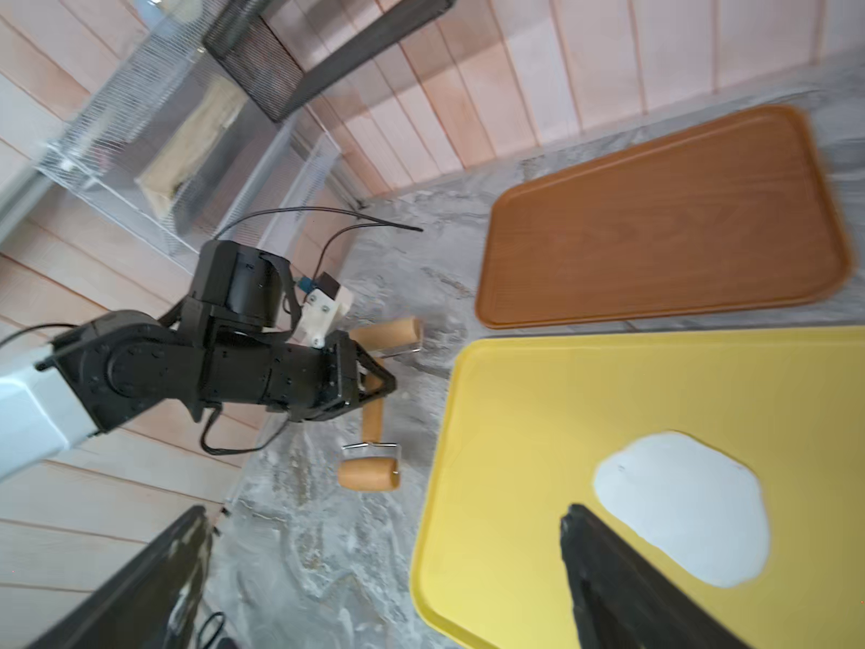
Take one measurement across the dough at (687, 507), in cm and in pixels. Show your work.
Physical size ≈ 8.2 cm
Edges: (658, 548), (726, 455)
Apparent size = √((726 - 658)² + (548 - 455)²) = 115 px
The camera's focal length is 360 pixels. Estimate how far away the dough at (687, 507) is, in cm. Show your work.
Depth = focal length · physical size / apparent size = 360 · 8.2 / 115 = 25.7 cm
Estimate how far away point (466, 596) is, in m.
0.33
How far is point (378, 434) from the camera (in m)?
0.46
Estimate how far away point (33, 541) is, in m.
0.51
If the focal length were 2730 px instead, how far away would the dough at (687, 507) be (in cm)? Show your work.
Depth = focal length · physical size / apparent size = 2730 · 8.2 / 115 = 194.7 cm
